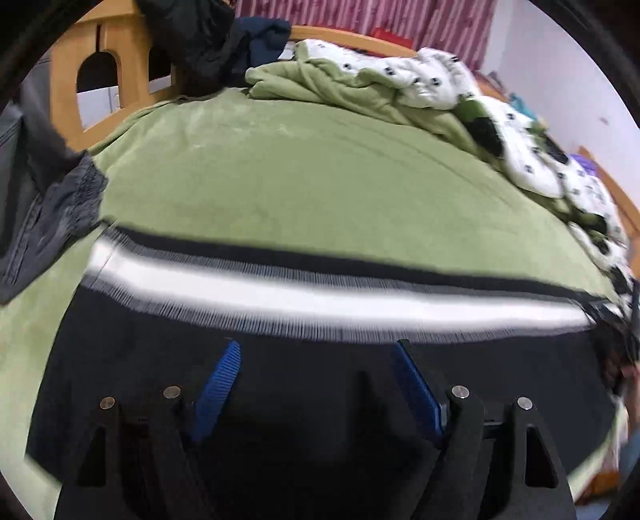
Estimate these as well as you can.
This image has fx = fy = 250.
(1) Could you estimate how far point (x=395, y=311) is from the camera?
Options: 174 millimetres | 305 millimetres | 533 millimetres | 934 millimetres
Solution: 174 millimetres
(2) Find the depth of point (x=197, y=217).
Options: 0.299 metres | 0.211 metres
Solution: 0.211 metres
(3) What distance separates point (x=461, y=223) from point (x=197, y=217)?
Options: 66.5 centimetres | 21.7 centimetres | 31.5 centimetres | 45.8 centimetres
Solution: 31.5 centimetres
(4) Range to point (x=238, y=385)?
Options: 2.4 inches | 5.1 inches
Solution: 5.1 inches
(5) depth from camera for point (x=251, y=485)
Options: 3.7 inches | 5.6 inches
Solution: 3.7 inches
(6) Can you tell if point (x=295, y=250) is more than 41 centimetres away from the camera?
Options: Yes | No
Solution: No
